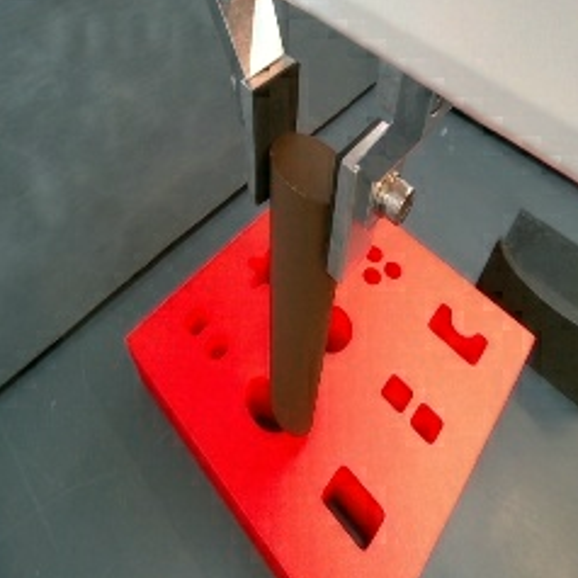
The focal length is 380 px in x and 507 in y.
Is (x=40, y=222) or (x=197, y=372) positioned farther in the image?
(x=40, y=222)

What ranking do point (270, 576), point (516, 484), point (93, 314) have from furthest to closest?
point (93, 314)
point (516, 484)
point (270, 576)

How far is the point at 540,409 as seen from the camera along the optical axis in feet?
1.07

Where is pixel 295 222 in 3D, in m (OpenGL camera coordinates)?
(0.002, 0.019, -0.142)

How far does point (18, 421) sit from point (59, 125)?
196 millimetres

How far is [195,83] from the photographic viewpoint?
0.41 meters

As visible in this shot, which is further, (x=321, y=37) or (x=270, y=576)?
(x=321, y=37)

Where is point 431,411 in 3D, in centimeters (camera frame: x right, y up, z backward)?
(10.0, -6.5, -26.8)

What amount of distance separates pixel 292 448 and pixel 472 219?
31.1 centimetres

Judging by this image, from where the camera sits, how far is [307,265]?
0.505 ft

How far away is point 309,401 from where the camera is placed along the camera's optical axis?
0.23m

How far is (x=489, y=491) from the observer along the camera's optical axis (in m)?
0.29

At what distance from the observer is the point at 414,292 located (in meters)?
0.32

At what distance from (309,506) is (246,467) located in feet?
0.14

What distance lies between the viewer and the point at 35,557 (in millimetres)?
257

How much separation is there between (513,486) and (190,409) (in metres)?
0.25

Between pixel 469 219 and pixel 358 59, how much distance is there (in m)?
0.23

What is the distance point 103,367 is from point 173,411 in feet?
0.36

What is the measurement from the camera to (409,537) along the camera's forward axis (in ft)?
0.74

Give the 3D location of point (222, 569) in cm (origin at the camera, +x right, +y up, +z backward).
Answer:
(-4.6, -14.5, -25.8)

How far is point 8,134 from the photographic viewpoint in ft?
1.04

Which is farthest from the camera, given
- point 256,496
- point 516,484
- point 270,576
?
point 516,484

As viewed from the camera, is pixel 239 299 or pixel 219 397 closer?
pixel 219 397
